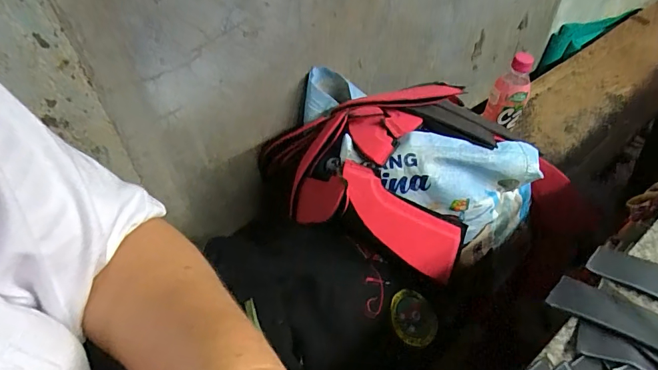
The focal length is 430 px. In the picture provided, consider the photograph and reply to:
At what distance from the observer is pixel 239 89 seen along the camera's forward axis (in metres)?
0.602

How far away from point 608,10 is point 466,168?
1211 mm

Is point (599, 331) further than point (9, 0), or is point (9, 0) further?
point (9, 0)

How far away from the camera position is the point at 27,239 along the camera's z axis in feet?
0.748

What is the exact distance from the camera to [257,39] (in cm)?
56.8

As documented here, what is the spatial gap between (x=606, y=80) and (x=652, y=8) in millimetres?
498

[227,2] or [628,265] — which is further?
[227,2]

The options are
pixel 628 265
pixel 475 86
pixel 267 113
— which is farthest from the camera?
pixel 475 86

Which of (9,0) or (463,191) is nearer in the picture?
(9,0)

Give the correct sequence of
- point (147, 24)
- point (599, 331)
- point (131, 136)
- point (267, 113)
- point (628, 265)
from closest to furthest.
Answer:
point (599, 331) < point (628, 265) < point (147, 24) < point (131, 136) < point (267, 113)

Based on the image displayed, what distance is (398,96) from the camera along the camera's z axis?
1.927ft

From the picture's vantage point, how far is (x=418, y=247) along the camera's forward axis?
0.515 m

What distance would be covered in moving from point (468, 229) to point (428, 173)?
0.090 m

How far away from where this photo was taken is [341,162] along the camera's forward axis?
52.1 cm

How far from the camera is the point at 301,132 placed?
634 mm

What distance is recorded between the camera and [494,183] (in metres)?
0.520

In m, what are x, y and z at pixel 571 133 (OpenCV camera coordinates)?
(0.496, -0.106, 0.830)

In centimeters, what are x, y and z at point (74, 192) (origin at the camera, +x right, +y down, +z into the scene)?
(-14.3, 0.4, 26.1)

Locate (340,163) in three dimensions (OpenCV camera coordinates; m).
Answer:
(0.016, -0.026, 0.522)

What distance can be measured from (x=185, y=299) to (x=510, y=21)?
0.931 m

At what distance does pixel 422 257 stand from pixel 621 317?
0.835 ft

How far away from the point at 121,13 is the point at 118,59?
0.051 m

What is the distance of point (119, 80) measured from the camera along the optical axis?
0.498 meters
